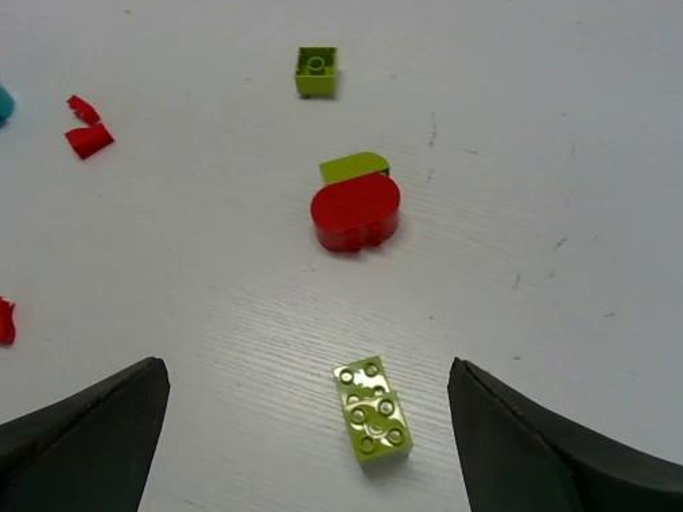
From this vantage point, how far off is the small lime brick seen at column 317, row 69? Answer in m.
0.421

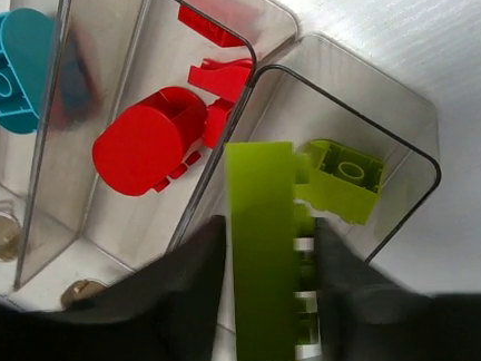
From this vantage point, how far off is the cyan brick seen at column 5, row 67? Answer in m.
0.218

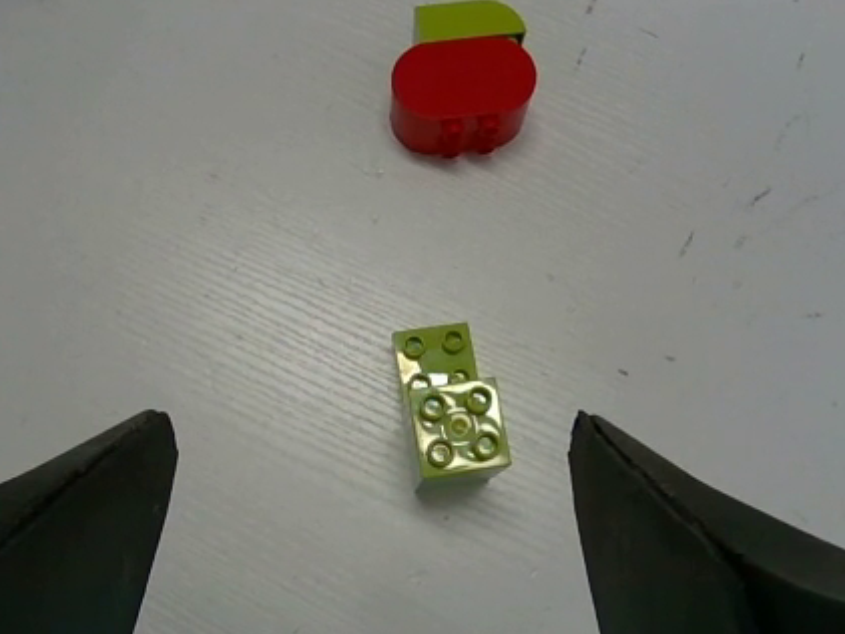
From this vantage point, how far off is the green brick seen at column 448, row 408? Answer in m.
0.275

